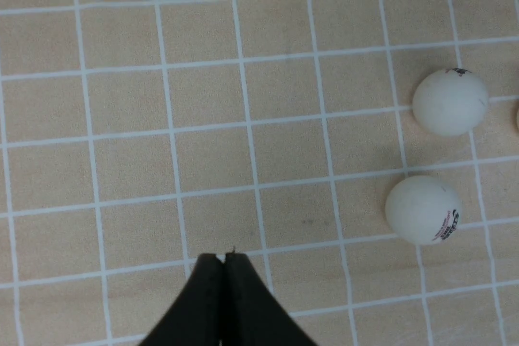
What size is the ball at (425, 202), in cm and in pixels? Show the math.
Physical size ~ 3.8 cm
Endpoints: (407, 240), (438, 179)
Apparent size = sqrt((438 - 407)**2 + (240 - 179)**2) = 68 px
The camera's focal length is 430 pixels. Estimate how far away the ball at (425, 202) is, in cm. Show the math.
Depth = focal length * physical size / apparent size = 430 * 3.8 / 68 = 24.0 cm
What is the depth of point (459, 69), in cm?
24.7
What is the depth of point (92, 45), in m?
0.259
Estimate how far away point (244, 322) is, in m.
0.081
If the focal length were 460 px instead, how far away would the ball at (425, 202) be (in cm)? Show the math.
Depth = focal length * physical size / apparent size = 460 * 3.8 / 68 = 25.7 cm
